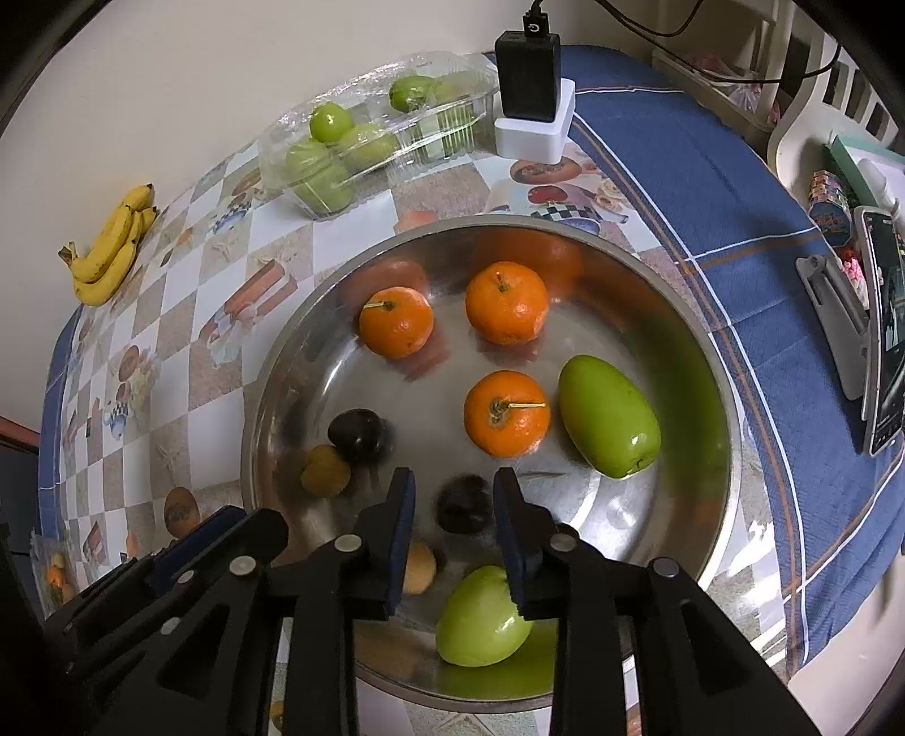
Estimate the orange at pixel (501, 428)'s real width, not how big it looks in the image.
Approx. 3.6 cm

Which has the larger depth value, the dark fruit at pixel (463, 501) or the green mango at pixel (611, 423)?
The dark fruit

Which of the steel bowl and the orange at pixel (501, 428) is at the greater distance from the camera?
The steel bowl

